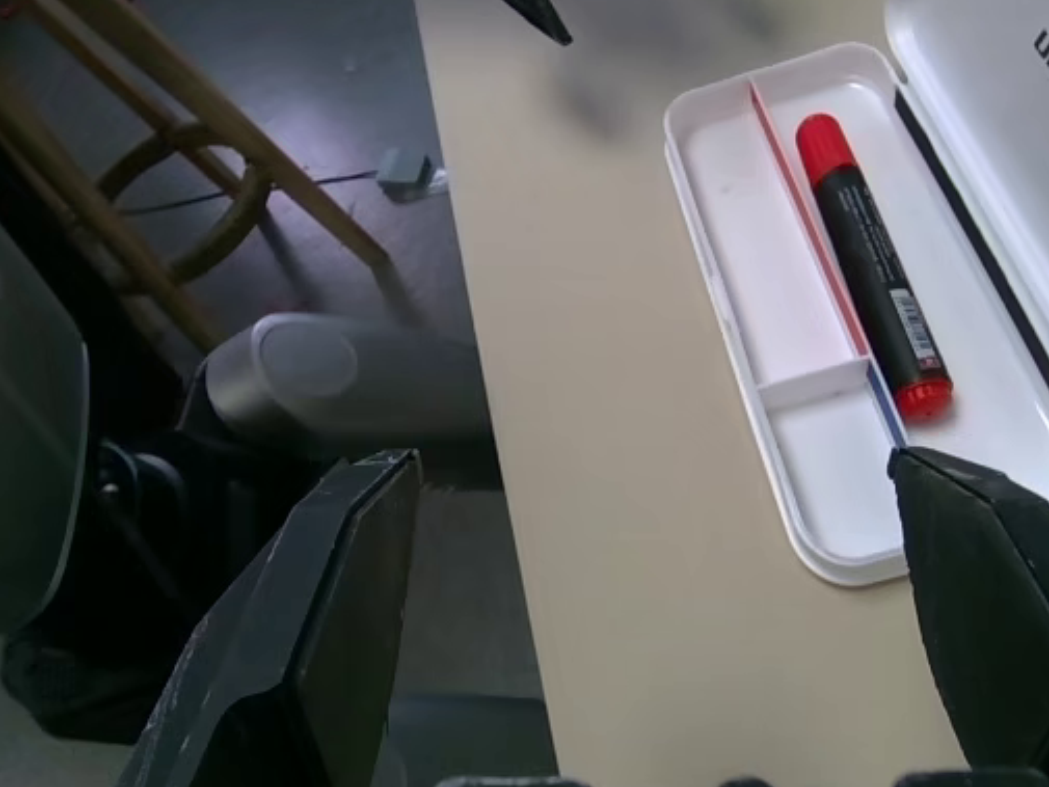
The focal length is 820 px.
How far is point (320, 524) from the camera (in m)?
0.10
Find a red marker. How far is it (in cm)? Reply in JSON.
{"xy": [879, 264], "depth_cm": 26.7}
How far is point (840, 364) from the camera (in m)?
0.25
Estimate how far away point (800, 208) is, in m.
0.29
